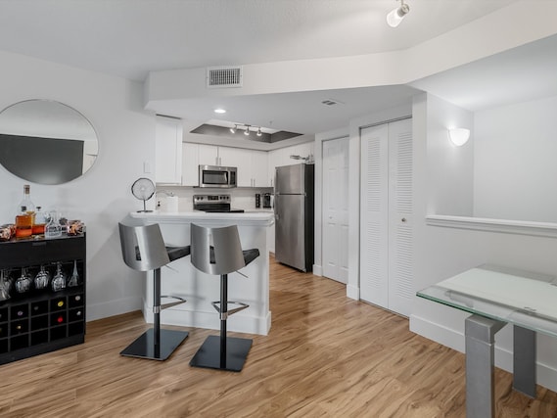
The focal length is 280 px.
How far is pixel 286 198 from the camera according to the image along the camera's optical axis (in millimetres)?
4780

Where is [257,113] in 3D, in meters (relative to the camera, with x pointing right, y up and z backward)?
(-0.23, 1.06, -3.12)

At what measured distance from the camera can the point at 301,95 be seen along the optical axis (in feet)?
8.58

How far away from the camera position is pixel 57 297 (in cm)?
215

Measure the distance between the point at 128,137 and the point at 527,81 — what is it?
3582mm

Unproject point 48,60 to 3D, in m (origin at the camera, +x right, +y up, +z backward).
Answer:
(-2.07, 1.34, -2.44)

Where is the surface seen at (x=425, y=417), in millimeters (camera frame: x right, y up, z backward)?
(833, -1188, -1645)

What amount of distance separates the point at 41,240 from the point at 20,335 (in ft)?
2.34

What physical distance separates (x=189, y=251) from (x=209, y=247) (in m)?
0.44

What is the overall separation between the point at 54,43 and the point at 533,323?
3.49m

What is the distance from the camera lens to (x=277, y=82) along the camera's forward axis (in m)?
2.52

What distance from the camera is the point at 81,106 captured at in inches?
103

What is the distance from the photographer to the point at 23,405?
5.24ft

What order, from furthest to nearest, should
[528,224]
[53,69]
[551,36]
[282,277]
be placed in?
[282,277] > [53,69] > [528,224] > [551,36]

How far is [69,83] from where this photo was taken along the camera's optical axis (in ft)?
8.39

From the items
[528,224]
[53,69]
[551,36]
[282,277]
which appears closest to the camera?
[551,36]

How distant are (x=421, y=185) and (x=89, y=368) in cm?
301

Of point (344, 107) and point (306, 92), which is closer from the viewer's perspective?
point (306, 92)

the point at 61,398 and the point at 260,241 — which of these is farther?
the point at 260,241

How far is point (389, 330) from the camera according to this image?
2.70m

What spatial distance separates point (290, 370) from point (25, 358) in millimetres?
1989

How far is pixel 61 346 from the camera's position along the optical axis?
7.18 ft
